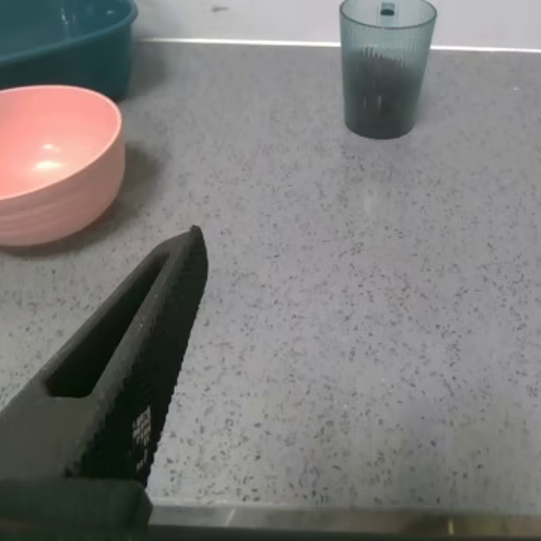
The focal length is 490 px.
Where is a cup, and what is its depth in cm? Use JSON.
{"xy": [388, 66], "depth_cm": 41.9}
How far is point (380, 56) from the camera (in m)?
0.413
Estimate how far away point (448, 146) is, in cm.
47.0
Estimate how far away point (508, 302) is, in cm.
33.8
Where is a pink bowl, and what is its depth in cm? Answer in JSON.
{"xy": [8, 163], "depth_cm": 39.0}
